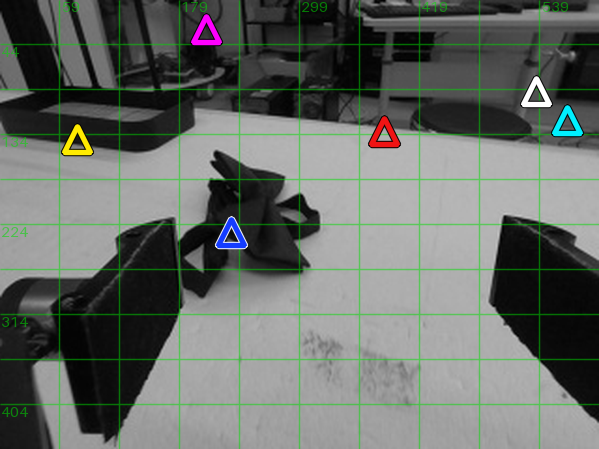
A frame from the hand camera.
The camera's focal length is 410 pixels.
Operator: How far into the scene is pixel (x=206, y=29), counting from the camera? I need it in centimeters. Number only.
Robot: 340.5
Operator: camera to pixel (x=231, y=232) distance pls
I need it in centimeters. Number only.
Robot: 21.5
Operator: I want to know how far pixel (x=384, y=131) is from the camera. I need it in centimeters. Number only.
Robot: 42.2
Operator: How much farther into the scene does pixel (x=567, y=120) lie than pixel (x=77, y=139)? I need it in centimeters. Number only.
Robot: 178.2
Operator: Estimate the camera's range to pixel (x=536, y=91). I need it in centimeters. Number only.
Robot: 218.1
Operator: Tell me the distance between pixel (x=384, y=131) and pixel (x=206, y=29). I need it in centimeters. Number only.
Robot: 347.5
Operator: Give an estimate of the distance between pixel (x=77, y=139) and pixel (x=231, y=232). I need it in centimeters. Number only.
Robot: 27.9
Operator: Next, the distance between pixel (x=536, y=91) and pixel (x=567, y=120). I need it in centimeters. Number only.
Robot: 23.4
